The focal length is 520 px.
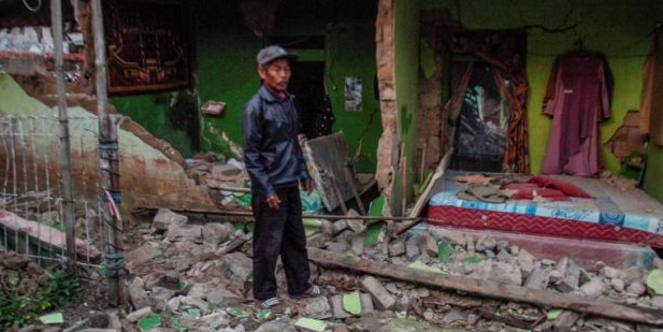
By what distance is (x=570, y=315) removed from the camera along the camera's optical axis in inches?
177

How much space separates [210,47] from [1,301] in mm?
6150

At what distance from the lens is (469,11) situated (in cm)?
770

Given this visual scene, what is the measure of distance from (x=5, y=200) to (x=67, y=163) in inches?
71.6

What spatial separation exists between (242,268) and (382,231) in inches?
69.2

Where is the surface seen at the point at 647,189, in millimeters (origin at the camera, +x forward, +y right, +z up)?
(6831, 4222, -314)

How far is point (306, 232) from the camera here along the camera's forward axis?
20.9 ft

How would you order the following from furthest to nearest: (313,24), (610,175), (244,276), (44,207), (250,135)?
1. (313,24)
2. (610,175)
3. (44,207)
4. (244,276)
5. (250,135)

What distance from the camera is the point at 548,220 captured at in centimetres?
584

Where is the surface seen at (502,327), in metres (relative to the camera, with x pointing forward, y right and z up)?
(4.56, 1.50, -1.41)

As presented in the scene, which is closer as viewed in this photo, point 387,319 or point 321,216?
point 387,319

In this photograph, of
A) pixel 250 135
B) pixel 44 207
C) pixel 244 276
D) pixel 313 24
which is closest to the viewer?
pixel 250 135

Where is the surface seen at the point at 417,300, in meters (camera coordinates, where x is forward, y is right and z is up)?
(4.91, 0.81, -1.26)

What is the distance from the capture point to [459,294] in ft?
16.0

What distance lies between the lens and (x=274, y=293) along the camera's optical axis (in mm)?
4812

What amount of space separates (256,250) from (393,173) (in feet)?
6.95

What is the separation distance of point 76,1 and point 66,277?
381 centimetres

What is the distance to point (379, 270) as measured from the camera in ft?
16.8

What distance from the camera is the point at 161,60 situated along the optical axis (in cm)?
888

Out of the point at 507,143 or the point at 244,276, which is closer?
the point at 244,276

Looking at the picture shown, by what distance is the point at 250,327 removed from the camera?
4452 millimetres

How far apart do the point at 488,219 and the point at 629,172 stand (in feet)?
9.07

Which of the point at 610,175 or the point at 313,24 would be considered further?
the point at 313,24
